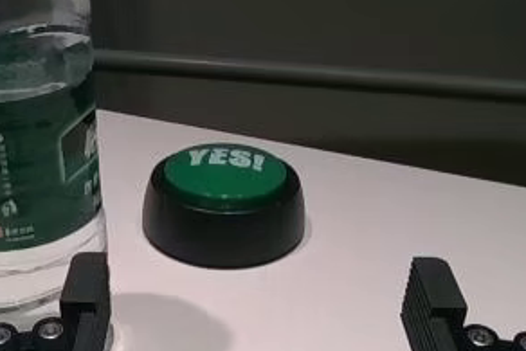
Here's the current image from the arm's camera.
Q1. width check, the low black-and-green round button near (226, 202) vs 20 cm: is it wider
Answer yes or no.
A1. No

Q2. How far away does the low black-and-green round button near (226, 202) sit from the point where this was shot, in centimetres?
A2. 34.6 cm

